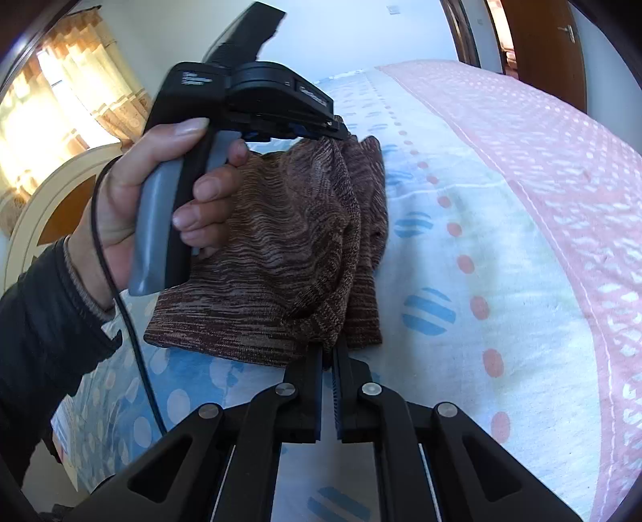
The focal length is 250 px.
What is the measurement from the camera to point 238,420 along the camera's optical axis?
6.4 centimetres

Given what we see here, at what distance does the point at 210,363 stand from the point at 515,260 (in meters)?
0.22

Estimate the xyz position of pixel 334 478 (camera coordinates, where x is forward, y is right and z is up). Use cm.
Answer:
(8.9, 0.5, -9.7)

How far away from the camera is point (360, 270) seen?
143 millimetres

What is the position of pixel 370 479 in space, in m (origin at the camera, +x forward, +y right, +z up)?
(0.083, 0.022, -0.093)

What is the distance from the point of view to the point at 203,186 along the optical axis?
116 mm

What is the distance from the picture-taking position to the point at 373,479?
83 mm

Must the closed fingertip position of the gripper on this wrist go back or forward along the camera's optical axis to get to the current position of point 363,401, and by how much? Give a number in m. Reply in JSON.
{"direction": "back", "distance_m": 0.059}

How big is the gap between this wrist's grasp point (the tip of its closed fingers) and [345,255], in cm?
5.1

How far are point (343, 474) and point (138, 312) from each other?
1.018 ft

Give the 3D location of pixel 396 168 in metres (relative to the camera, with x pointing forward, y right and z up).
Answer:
(0.223, 0.073, 0.109)

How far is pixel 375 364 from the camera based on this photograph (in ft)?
0.40

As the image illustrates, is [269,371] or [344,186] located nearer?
[269,371]

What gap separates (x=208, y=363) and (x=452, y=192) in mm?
233

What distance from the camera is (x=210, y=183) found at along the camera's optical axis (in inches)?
4.63

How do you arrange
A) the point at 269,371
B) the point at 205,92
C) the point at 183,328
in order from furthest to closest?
the point at 183,328 → the point at 269,371 → the point at 205,92

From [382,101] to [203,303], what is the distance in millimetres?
472

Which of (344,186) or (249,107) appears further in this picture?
(344,186)

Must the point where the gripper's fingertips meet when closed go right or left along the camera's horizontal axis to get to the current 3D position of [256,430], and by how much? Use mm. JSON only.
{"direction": "left", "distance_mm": 19}

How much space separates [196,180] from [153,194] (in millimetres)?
26

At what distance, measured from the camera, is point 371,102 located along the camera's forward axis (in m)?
0.40

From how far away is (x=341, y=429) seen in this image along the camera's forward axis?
0.06 meters

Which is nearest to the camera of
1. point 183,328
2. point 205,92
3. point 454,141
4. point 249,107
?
point 205,92

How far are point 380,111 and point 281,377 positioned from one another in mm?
421

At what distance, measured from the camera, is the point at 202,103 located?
8.4 centimetres

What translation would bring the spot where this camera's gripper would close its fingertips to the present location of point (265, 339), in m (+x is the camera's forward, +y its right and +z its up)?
(0.013, -0.036, -0.001)

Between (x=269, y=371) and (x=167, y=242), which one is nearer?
(x=167, y=242)
